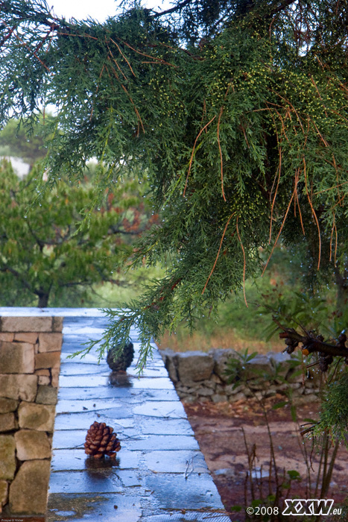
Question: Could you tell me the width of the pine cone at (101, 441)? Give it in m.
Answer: 0.10 meters

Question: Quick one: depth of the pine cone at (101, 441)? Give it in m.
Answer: 2.06 meters

